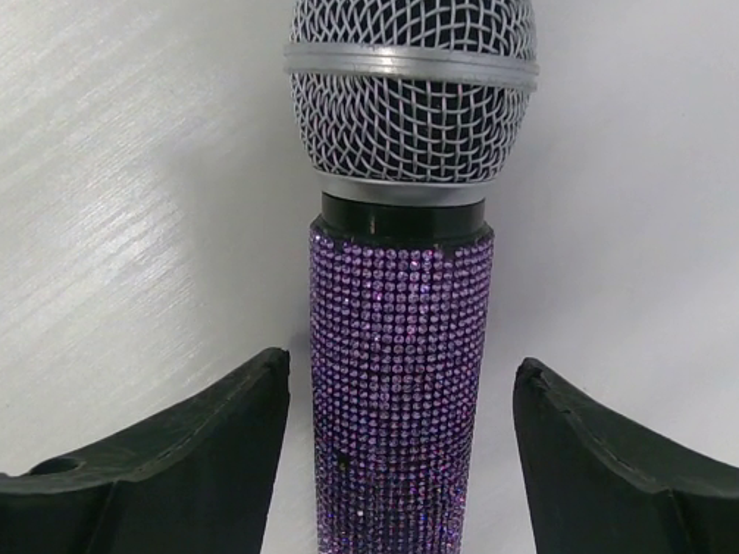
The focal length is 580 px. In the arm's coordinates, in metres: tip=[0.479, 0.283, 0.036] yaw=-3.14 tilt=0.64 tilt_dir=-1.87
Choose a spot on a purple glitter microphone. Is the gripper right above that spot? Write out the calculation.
Purple glitter microphone: at (412, 68)
Where the gripper would land: (398, 365)
Gap right in the picture ~ -0.006 m (as if seen from straight overhead; perspective puts the point's pixel right of the landing spot)
Gap up in the picture ~ 0.068 m
Picture right, in the arm's axes = (cos(yaw), sin(yaw)) = (cos(-3.14), sin(-3.14)) = (-1.000, -0.002)
Picture up, in the arm's axes = (-sin(yaw), cos(yaw)) = (0.002, -1.000)
Move = gap right * picture right + gap up * picture up = -0.006 * (-1.000, -0.002) + 0.068 * (0.002, -1.000) = (0.006, -0.068) m
Goal = tip + move = (0.479, 0.283) + (0.006, -0.068) = (0.485, 0.215) m
Distance to move = sqrt(0.006**2 + (-0.068)**2) = 0.068 m
Lined up (within 0.02 m)? 0.068 >= 0.02, so no
